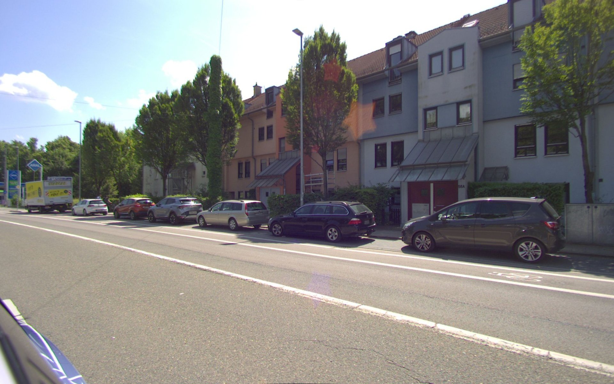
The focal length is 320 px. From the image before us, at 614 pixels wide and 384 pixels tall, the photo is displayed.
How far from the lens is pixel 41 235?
40.6ft

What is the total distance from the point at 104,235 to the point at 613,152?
2032cm

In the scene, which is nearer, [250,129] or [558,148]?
[558,148]

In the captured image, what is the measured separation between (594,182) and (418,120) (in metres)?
8.04

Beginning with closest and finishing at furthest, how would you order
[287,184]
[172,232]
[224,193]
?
[172,232] < [287,184] < [224,193]

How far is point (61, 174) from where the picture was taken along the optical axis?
193ft

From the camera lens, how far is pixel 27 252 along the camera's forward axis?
8.45 meters

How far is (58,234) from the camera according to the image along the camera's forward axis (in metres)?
12.6

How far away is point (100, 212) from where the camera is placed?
2821 centimetres

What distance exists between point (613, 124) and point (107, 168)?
39.0 meters

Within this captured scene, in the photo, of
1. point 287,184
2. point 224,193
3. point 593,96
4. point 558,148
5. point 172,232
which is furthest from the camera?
point 224,193

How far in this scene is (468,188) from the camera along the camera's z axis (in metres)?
13.7

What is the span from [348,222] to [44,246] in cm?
946

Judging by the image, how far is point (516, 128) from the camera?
1479cm

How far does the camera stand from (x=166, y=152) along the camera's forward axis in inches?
1125

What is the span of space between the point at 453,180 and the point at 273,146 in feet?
51.7

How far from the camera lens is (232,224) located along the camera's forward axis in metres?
15.8

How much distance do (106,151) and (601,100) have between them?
42.9m

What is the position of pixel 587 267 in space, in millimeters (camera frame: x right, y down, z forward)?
(6561, 1707, 7341)

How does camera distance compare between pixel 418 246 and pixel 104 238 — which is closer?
pixel 418 246

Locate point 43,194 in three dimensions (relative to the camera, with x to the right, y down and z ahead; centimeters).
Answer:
(-2691, 37, 3310)

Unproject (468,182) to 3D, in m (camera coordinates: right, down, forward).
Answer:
(7.16, -0.35, 13.74)

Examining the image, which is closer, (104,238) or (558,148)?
(104,238)
